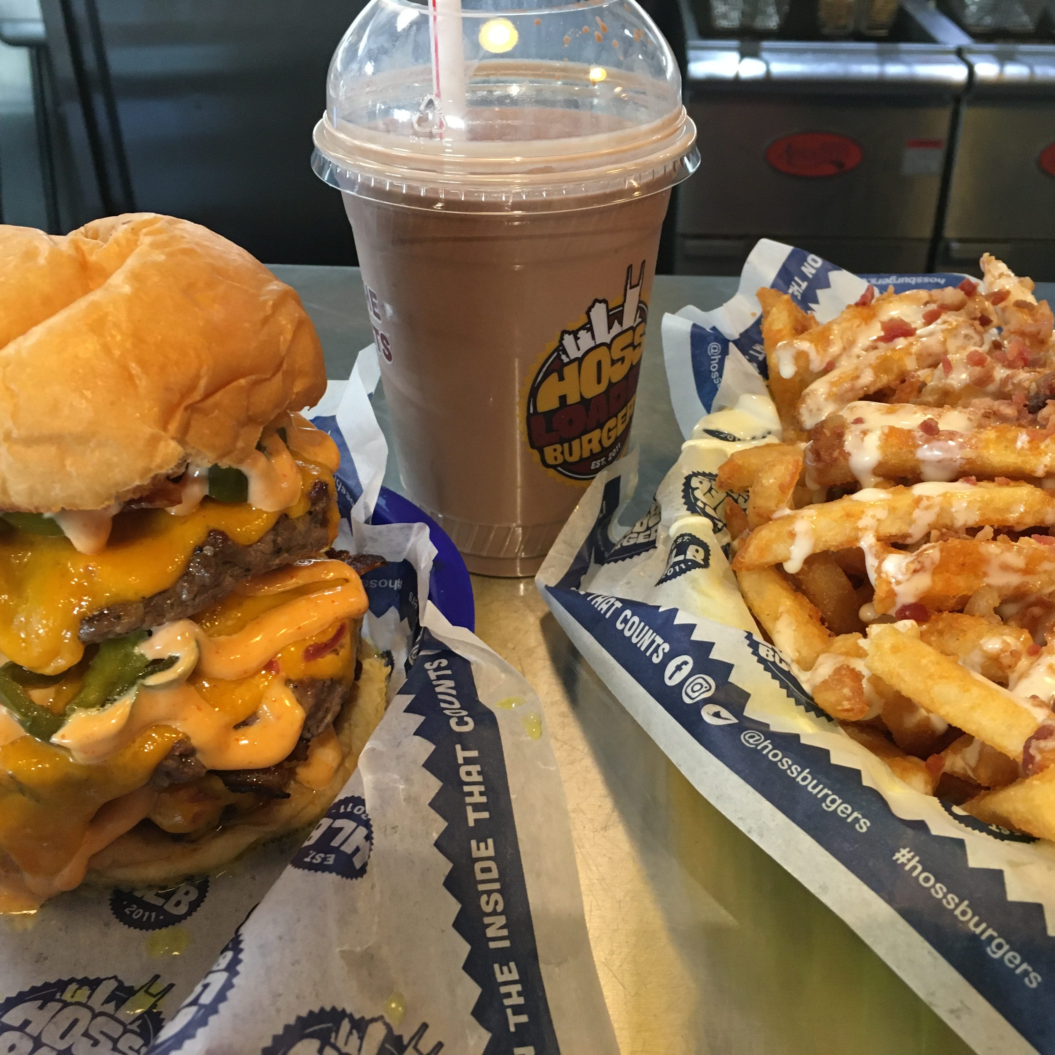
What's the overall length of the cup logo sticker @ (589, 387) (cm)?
6.8 centimetres.
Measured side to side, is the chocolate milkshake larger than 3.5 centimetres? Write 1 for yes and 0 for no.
1
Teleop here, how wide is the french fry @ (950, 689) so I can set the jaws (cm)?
1.2 centimetres.
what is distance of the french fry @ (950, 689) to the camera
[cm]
29.6 centimetres.
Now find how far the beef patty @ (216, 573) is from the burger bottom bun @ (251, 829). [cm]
7.1 centimetres.
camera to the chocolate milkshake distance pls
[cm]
36.5 centimetres.
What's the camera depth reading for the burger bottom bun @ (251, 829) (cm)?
34.3 centimetres.
